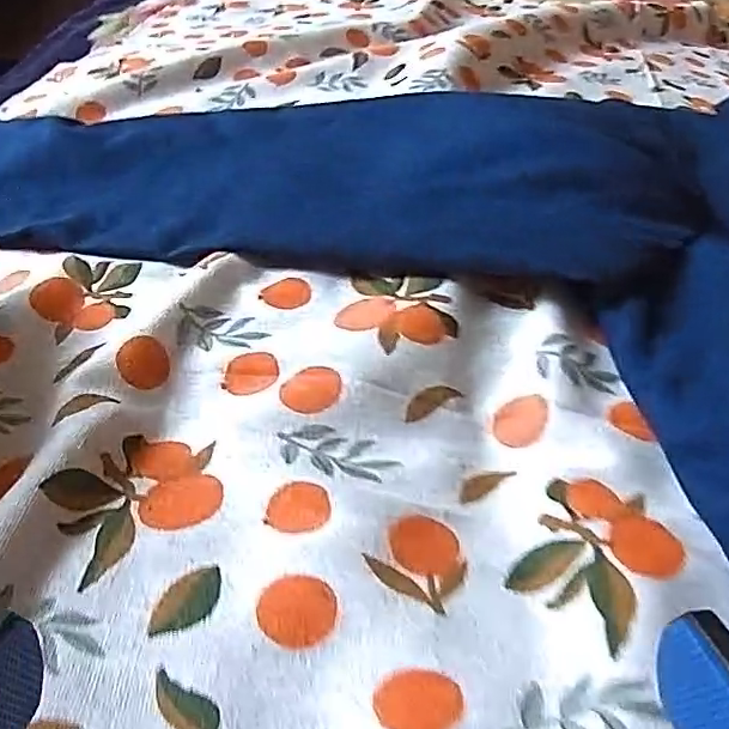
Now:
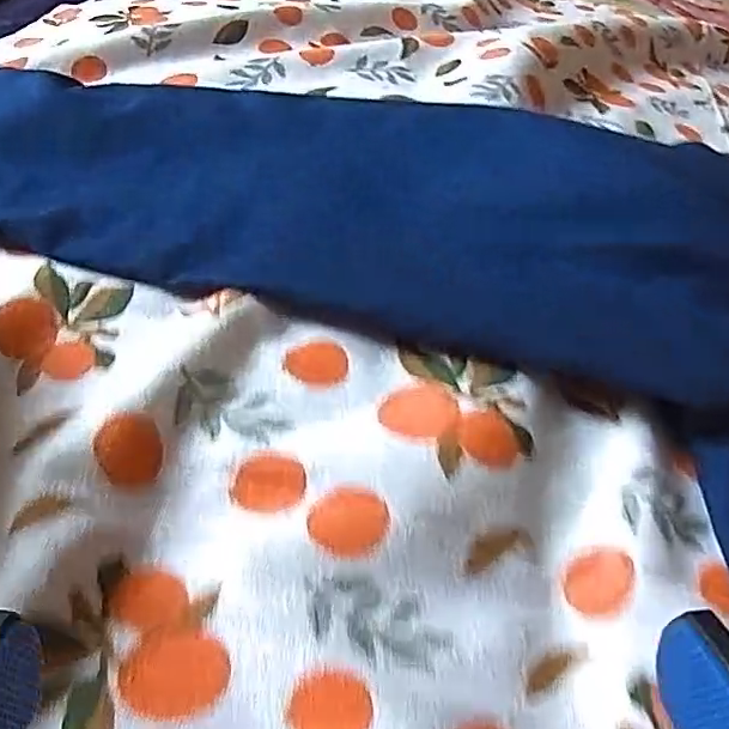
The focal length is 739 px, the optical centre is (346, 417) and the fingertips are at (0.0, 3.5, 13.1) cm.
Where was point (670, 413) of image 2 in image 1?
[577, 293]
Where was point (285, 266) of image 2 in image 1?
[258, 229]
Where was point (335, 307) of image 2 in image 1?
[298, 252]
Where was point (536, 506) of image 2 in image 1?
[465, 374]
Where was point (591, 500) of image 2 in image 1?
[512, 366]
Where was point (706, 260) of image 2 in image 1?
[602, 178]
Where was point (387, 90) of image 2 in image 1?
[342, 96]
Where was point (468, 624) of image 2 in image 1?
[411, 454]
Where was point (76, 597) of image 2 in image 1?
[106, 459]
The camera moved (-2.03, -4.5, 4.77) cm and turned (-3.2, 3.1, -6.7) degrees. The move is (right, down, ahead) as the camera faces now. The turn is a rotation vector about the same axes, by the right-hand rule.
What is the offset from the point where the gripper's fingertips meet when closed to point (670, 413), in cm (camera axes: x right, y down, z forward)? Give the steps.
Same point in image 1: (577, 293)
Lens distortion: large, but it mostly cancels out here
With the camera's turn undone = (577, 293) rotated by (3.2, -3.1, 6.7) degrees = (551, 278)
Shift in y = 278 - 413 = -135 px
Pixels from centre = 278 - 417 = -139 px
Depth = (focal length * move down - pixels from centre * move ahead) / shift = (739 * (-4.5) - (-139) * 4.77) / (-135) = (-3325.5 - (-663.03)) / (-135) = -2662.47 / (-135) = 19.7 cm
Right of the camera ≈ 9.3 cm
Down from the camera ≈ -0.1 cm
Offset = (right, down, depth) - fingertips = (9.3, -0.1, 19.7) - (0.0, 3.5, 13.1) = (9.3, -3.6, 6.6) cm
Between the fingers? no
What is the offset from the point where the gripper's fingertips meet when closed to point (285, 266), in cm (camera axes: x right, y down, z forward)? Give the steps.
Same point in image 1: (258, 229)
Lens distortion: small
With the camera's turn undone = (258, 229) rotated by (3.2, -3.1, 6.7) degrees = (241, 171)
Shift in y = 171 - 266 = -95 px
Pixels from centre = 171 - 417 = -246 px
Depth = (focal length * move down - pixels from centre * move ahead) / shift = (739 * (-4.5) - (-246) * 4.77) / (-95) = (-3325.5 - (-1173.42)) / (-95) = -2152.08 / (-95) = 22.7 cm
Right of the camera = (x - centre x) * depth / focal length = (285 - 346) * 22.7 / 739 = -1.9 cm
Down from the camera = (y - centre y) * depth / focal length = (266 - 417) * 22.7 / 739 = -4.6 cm
Offset = (right, down, depth) - fingertips = (-1.9, -4.6, 22.7) - (0.0, 3.5, 13.1) = (-1.9, -8.1, 9.6) cm
Between the fingers? no
